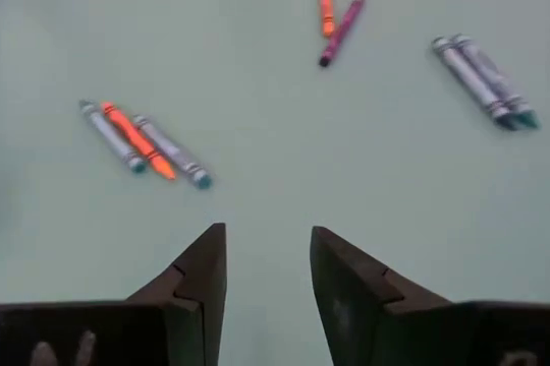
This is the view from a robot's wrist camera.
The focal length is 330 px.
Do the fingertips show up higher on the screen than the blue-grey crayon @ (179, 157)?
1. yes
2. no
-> 2. no
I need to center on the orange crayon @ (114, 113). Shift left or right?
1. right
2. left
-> 2. left
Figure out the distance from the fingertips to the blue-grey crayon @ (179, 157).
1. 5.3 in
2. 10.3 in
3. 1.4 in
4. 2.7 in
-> 1. 5.3 in
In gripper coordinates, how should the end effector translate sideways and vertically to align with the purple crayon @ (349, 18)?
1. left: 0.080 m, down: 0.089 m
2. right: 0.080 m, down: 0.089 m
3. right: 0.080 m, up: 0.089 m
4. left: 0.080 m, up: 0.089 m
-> 3. right: 0.080 m, up: 0.089 m
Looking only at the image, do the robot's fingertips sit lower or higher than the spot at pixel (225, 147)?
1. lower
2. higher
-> 1. lower
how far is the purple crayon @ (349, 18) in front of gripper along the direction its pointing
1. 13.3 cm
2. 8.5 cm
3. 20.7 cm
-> 3. 20.7 cm
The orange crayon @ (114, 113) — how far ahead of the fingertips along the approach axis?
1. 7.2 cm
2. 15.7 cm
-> 2. 15.7 cm
